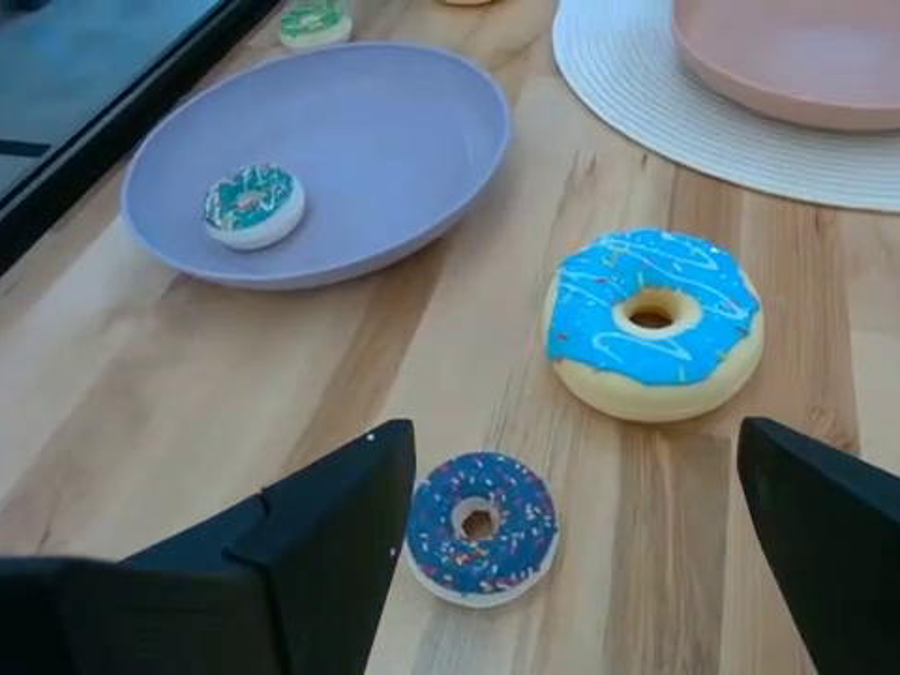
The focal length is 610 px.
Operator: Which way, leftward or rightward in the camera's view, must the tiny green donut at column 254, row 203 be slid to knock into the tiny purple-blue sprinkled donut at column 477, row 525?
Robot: Rightward.
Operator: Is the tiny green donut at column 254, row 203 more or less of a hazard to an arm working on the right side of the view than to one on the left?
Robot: Less.
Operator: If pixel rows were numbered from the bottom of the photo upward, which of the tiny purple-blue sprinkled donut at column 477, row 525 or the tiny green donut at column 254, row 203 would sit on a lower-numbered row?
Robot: The tiny purple-blue sprinkled donut.
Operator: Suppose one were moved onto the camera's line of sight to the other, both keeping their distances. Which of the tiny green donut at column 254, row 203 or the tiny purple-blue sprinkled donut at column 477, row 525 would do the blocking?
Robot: The tiny purple-blue sprinkled donut.
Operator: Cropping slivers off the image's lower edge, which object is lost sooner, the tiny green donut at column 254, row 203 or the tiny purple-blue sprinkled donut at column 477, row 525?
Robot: The tiny purple-blue sprinkled donut.
